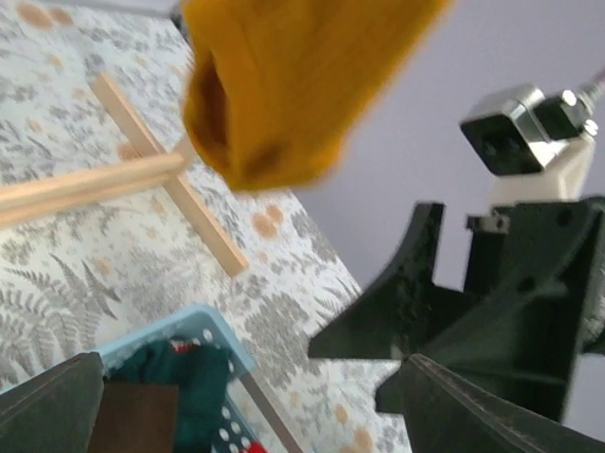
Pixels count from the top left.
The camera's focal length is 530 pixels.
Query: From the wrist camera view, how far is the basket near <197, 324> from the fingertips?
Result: 26.9 centimetres
